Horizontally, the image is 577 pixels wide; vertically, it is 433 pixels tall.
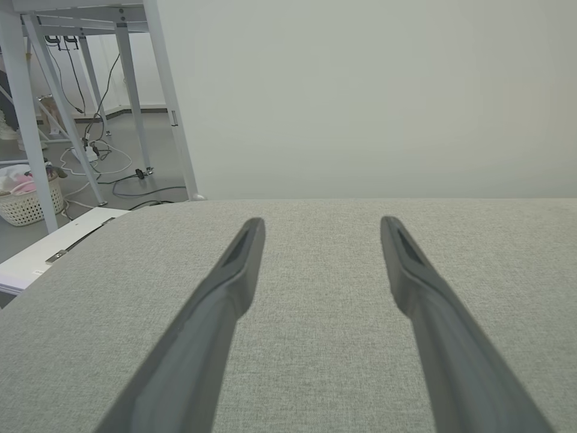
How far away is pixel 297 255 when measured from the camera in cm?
34.0

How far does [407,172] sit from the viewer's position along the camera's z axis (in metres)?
0.657

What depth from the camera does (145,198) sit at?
136.4 cm

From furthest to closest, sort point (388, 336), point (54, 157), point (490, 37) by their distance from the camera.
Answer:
point (54, 157), point (490, 37), point (388, 336)

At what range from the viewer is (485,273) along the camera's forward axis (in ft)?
0.945

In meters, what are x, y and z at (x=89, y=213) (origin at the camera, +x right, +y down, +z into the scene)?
(-0.593, -0.011, 0.906)

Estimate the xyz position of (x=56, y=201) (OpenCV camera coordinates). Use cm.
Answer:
(-95.6, -6.2, 125.2)

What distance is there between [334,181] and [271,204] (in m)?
0.274

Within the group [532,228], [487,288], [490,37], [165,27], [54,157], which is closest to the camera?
[487,288]

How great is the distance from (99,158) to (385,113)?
1.916m

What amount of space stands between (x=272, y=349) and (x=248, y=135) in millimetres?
527

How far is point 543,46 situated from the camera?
482 mm

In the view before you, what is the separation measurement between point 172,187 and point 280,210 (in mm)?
1153

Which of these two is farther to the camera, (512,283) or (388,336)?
(512,283)

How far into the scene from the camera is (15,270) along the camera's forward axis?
667mm

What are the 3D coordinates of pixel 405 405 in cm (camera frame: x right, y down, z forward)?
(8.1, 13.1, 19.8)

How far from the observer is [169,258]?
359mm

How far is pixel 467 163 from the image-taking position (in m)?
0.621

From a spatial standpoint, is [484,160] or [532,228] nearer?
[532,228]

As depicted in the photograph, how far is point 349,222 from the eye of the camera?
0.394 meters

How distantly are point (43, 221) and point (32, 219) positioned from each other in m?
0.035

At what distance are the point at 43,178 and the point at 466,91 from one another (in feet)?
4.003
